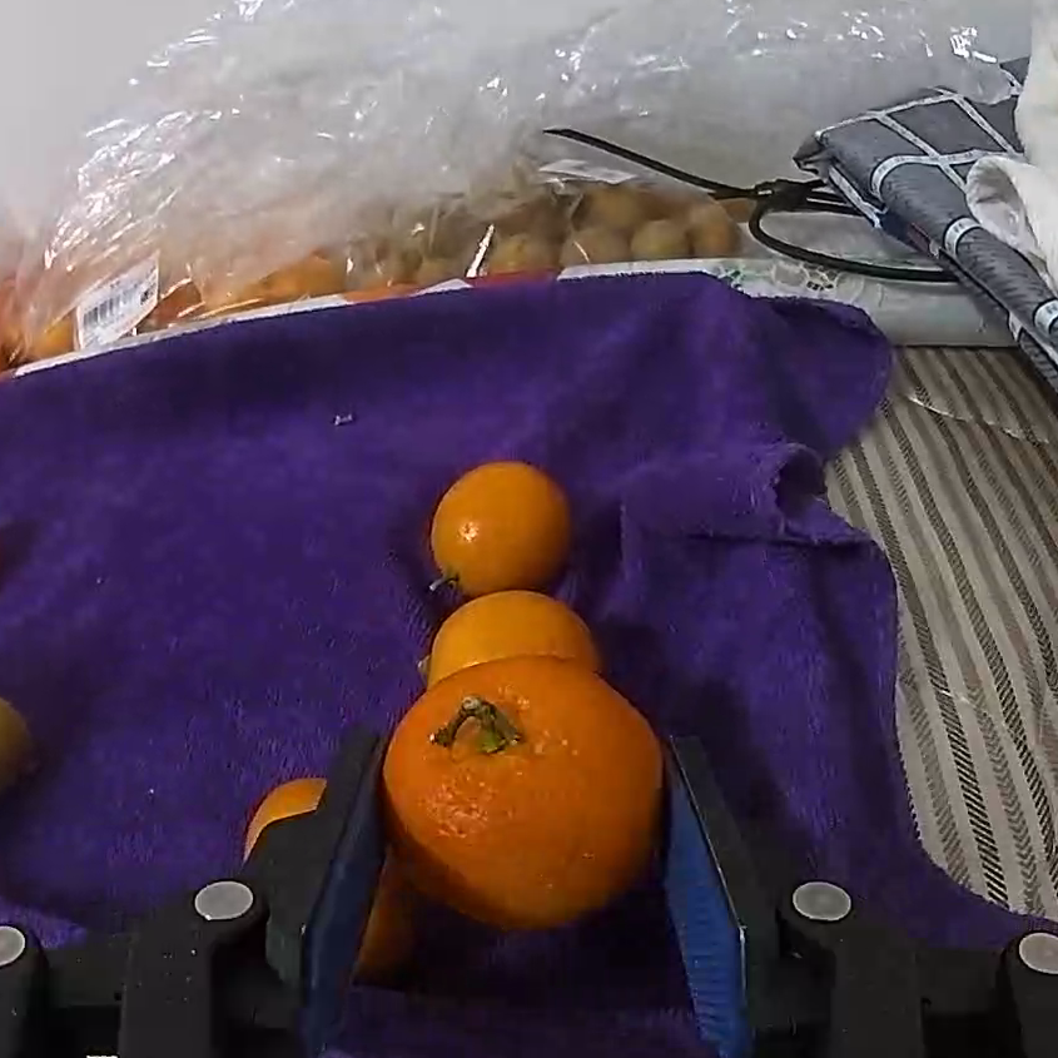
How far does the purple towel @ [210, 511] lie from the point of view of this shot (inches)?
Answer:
9.0in.
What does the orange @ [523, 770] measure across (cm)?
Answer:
3.8cm.
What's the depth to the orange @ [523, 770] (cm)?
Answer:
9.8cm.
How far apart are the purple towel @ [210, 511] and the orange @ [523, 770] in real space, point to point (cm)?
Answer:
17.0cm.
